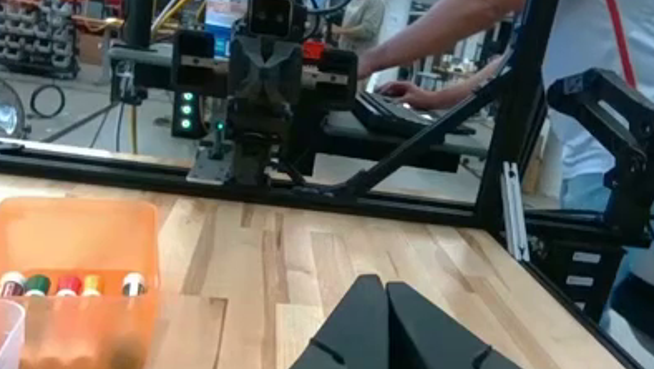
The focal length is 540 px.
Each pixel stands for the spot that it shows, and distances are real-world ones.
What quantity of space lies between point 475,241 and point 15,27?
3971mm

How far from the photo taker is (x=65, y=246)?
0.478m

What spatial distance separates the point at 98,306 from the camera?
13.62 inches

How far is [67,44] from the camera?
384.7cm

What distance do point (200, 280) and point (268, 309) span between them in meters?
0.076

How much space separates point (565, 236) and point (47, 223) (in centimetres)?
67.4

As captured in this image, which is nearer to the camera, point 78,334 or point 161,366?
point 78,334

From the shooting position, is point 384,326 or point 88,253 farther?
point 88,253

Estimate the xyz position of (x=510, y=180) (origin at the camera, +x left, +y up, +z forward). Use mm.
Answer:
(-258, 6, 747)

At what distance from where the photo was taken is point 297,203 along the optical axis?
0.733 metres

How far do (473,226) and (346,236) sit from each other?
23.2 cm

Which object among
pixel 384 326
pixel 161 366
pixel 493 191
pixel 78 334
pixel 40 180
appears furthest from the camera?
pixel 493 191

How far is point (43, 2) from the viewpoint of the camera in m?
3.730

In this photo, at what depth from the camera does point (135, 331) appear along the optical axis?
35.5 centimetres

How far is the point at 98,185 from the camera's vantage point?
0.692 m

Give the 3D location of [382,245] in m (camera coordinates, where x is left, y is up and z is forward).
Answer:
(-0.064, -0.070, 0.616)

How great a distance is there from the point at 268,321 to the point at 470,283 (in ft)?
0.762

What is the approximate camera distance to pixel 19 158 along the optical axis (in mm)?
690

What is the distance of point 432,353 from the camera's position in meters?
0.073

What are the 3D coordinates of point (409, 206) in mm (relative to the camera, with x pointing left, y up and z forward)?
(-116, -32, 751)

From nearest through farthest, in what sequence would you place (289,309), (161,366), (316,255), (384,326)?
(384,326), (161,366), (289,309), (316,255)

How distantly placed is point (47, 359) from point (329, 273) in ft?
0.891

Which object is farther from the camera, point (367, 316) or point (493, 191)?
point (493, 191)
